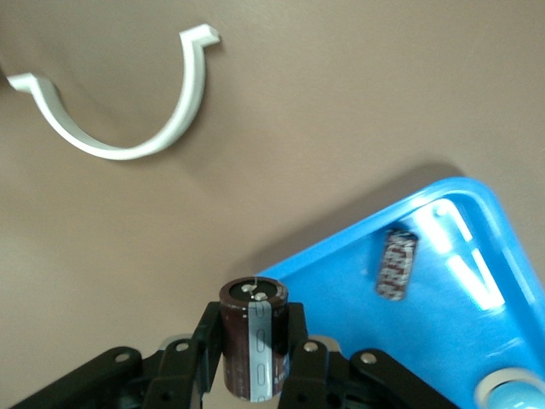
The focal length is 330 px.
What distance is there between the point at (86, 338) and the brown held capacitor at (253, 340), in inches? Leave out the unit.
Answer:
14.1
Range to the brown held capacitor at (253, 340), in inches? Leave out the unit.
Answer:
5.3
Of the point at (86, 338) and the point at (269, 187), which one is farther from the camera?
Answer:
point at (86, 338)
